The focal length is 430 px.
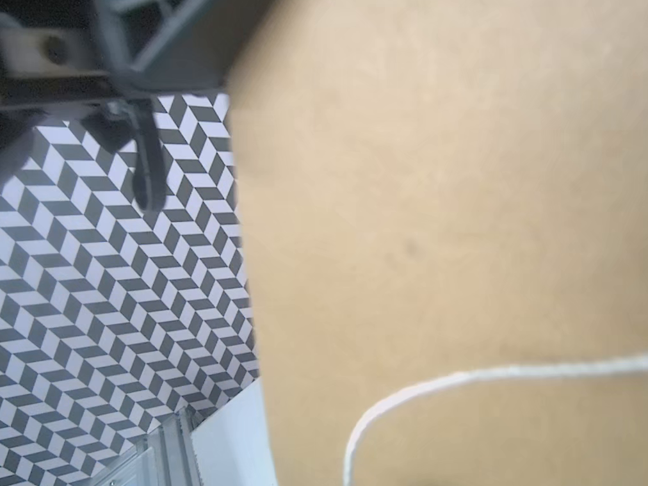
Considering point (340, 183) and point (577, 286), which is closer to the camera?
point (577, 286)

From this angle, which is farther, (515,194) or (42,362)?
(42,362)

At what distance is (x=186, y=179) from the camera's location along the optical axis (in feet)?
1.833

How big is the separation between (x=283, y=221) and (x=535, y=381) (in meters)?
0.064

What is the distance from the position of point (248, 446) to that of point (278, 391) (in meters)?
0.454

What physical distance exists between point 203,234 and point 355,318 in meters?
0.517

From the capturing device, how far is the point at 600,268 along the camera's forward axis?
0.196 feet

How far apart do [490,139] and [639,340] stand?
3.4 cm

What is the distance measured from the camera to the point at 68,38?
0.338ft

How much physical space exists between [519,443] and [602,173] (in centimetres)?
5.3

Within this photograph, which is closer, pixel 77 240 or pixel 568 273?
pixel 568 273

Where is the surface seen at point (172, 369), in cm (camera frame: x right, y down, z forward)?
(-22.1, 17.7, 62.8)

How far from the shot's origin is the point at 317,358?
0.391 ft

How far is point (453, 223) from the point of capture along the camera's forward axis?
0.074m

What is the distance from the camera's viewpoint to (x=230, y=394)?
2.229 feet

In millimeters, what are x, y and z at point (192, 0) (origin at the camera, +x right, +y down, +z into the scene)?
(-23, -40, 82)

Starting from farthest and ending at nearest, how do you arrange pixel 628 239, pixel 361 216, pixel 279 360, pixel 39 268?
pixel 39 268 → pixel 279 360 → pixel 361 216 → pixel 628 239

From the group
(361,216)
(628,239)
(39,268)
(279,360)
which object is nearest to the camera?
(628,239)

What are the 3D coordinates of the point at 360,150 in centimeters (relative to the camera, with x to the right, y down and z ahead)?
(0.7, -1.6, 8.3)

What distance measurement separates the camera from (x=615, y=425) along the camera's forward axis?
67 mm

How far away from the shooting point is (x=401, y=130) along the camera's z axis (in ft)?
0.248

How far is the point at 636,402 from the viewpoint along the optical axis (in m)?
0.063

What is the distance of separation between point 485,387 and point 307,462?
0.273 ft
